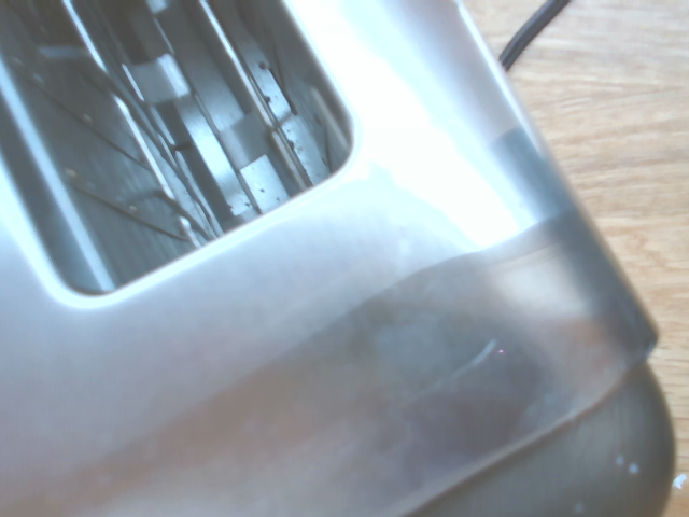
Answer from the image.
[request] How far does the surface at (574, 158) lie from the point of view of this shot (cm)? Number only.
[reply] 25.4
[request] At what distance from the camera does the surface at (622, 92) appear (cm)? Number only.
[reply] 25.7
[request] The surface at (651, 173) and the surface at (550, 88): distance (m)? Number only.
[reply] 0.051
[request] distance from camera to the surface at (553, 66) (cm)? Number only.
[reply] 25.8
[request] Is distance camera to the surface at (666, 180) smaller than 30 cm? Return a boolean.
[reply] true
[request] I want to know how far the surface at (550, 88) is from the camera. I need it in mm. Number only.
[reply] 258
